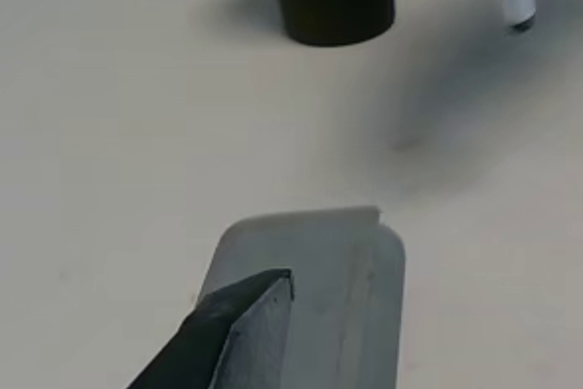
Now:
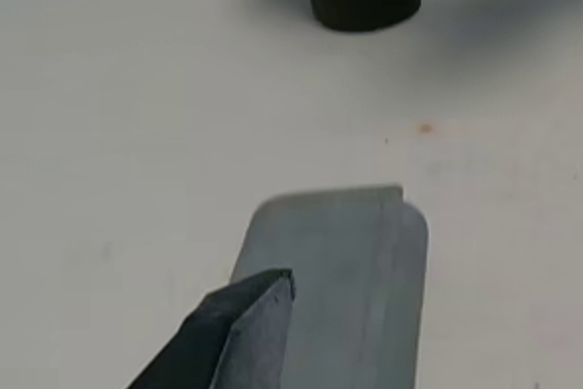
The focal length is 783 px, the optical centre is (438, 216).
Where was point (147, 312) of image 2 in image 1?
[109, 342]
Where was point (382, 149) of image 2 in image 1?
[357, 167]
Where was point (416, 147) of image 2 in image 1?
[392, 165]
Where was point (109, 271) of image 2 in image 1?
[69, 297]
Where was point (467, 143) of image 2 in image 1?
[445, 161]
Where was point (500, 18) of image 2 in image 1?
[478, 33]
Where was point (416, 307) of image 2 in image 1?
[394, 334]
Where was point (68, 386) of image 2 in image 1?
out of view
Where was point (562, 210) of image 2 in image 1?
[545, 231]
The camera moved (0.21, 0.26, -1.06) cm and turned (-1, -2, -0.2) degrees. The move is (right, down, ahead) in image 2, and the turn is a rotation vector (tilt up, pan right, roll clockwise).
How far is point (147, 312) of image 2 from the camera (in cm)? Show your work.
Same point in image 1: (109, 342)
Lens distortion: small
With the camera's turn undone = (109, 342) rotated by (1, 2, 0.2) degrees = (141, 325)
Shift in y = 325 - 312 = 13 px
Pixels from centre = 325 - 216 = 109 px
Depth = (focal length * move down - pixels from centre * move ahead) / shift = (783 * 0.26 - 109 * (-1.06)) / 13 = (203.58 - (-115.54)) / 13 = 319.12 / 13 = 24.5 cm
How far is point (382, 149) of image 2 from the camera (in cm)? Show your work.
Same point in image 1: (357, 167)
Lens distortion: small
With the camera's turn undone = (357, 167) rotated by (1, 2, 0.2) degrees = (385, 153)
Shift in y = 153 - 149 = 4 px, too small to triangulate
Estimated depth: about 31.2 cm
